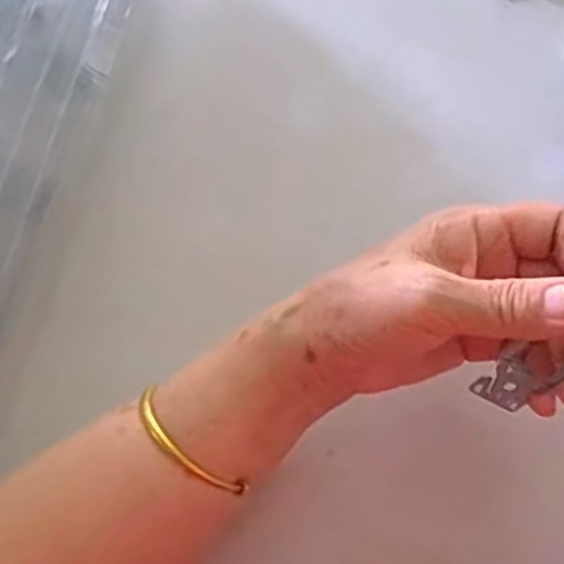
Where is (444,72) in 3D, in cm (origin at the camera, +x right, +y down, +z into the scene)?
(10.1, -13.0, 45.2)

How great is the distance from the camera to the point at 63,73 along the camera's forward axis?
438mm

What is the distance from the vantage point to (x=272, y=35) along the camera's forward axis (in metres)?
0.47

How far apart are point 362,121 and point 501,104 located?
0.281 ft

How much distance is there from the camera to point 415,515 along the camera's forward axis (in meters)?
0.38

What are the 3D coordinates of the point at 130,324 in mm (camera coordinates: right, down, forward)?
(-82, 24, 441)

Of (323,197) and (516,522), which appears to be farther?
(323,197)

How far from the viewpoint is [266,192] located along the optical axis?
455 mm

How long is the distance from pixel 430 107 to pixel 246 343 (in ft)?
0.66

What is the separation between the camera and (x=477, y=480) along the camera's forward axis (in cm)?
36.9

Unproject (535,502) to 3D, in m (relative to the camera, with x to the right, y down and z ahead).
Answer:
(0.126, 0.109, 0.359)

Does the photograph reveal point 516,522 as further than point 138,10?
No

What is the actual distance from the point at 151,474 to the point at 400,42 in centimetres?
29.3

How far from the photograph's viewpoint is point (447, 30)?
1.494ft

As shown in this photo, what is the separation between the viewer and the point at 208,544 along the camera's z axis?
14.56 inches

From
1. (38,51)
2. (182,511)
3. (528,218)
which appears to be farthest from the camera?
(38,51)

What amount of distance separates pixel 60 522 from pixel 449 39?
1.115 ft

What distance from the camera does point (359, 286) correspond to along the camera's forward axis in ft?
1.02

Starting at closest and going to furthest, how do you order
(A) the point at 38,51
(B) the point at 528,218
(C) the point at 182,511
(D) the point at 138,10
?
1. (B) the point at 528,218
2. (C) the point at 182,511
3. (A) the point at 38,51
4. (D) the point at 138,10

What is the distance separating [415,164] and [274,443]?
0.620ft

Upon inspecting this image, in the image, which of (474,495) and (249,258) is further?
(249,258)

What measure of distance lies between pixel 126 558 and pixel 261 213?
7.93 inches

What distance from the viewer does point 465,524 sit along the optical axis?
0.37 m
